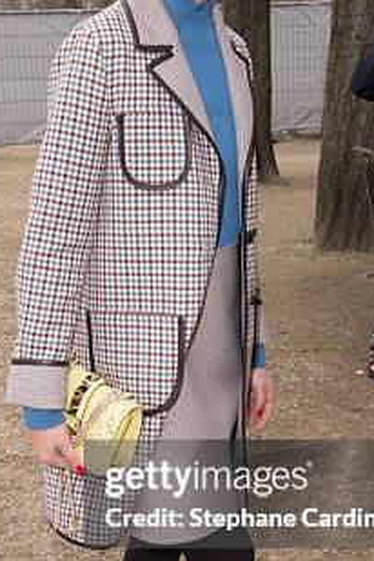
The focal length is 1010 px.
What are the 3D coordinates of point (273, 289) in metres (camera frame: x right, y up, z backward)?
(0.58, -0.06, -6.82)

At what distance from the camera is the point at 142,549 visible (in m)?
2.02

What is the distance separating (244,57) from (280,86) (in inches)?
628

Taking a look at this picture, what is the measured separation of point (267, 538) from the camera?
3.61 metres

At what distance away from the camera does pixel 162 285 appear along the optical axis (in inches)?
72.7

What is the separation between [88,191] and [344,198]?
5810mm

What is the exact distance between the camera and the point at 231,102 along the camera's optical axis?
1954mm

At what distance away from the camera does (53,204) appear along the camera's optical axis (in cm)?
180

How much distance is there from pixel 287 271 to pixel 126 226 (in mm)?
5491

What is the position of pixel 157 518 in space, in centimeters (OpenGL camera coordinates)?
(-6, -46, -197)

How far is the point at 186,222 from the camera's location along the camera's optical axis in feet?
6.03

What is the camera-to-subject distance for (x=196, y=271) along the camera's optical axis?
1.86 meters

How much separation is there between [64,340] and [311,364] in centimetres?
359

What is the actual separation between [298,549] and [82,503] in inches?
68.0

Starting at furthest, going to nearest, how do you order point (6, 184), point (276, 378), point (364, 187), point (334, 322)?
point (6, 184)
point (364, 187)
point (334, 322)
point (276, 378)

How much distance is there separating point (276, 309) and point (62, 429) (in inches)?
181

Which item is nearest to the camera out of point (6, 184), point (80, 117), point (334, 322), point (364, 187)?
point (80, 117)

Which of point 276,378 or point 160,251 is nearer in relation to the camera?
point 160,251

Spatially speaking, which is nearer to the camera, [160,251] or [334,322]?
[160,251]

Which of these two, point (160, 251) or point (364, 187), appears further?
point (364, 187)

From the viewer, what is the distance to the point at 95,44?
1812 millimetres

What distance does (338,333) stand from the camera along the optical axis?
580 cm

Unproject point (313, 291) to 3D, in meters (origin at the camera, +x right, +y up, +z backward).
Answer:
(0.83, -0.07, -6.68)
